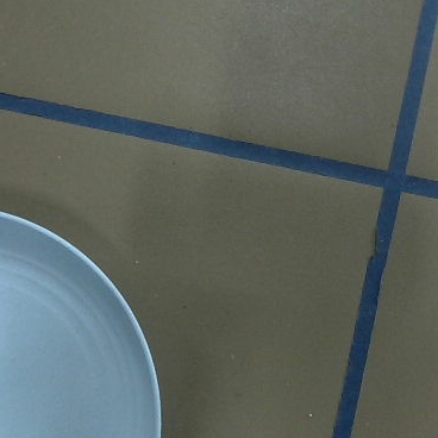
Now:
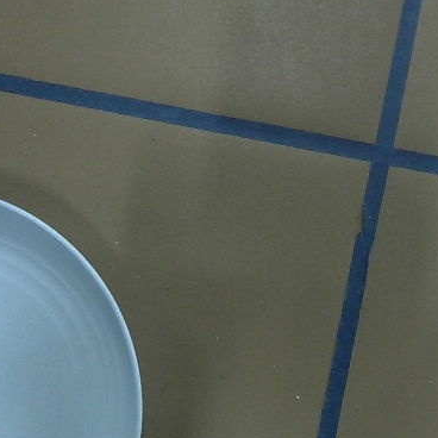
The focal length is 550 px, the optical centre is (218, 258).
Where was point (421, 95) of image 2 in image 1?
[433, 124]
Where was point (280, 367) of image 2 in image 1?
[293, 385]
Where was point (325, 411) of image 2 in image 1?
[336, 429]
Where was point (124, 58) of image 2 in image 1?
[146, 85]
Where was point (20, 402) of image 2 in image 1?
[41, 416]
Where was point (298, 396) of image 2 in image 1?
[310, 414]
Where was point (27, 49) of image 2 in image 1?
[53, 74]
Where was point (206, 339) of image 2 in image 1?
[222, 357]
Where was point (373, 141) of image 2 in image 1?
[385, 167]
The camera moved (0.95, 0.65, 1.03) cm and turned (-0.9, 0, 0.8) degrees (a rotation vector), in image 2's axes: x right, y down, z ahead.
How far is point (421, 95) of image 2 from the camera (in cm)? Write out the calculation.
Same point in image 1: (433, 124)
Lens distortion: small
Without the rotation = (433, 124) rotated by (0.9, 0, -0.8) degrees = (432, 112)
Parallax in y = 112 - 95 = 17 px
Pixels from centre = 112 - 258 = -146 px
Depth = (focal length * move down - pixels from centre * move ahead) / parallax = (550 * 0.65 - (-146) * 1.03) / 17 = (357.5 - (-150.38)) / 17 = 507.88 / 17 = 29.9 cm
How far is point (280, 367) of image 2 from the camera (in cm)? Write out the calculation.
Same point in image 1: (293, 385)
Lens distortion: small
Without the rotation = (293, 385) rotated by (0.9, 0, -0.8) degrees = (294, 375)
Parallax in x = 294 - 280 = 14 px
Pixels from centre = 294 - 218 = 76 px
Depth = (focal length * move right - pixels from centre * move ahead) / parallax = (550 * 0.95 - 76 * 1.03) / 14 = (522.5 - 78.28) / 14 = 444.22 / 14 = 31.7 cm
